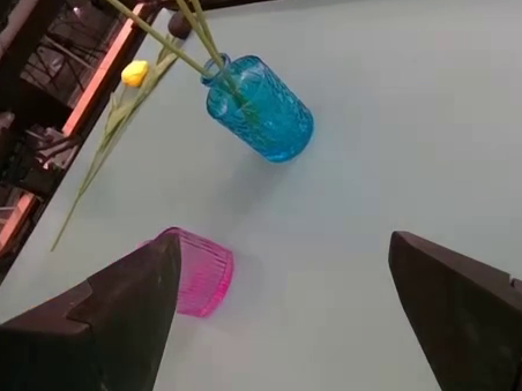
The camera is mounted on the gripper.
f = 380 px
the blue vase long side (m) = 0.116
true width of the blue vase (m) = 0.059
